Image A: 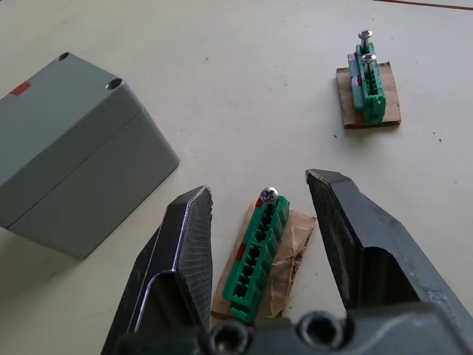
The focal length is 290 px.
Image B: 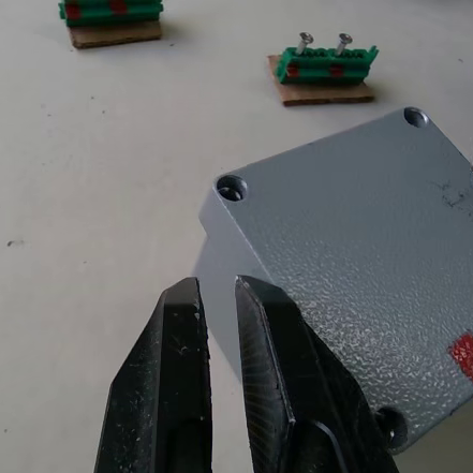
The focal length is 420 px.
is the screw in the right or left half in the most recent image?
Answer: right
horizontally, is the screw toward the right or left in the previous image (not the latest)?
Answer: right
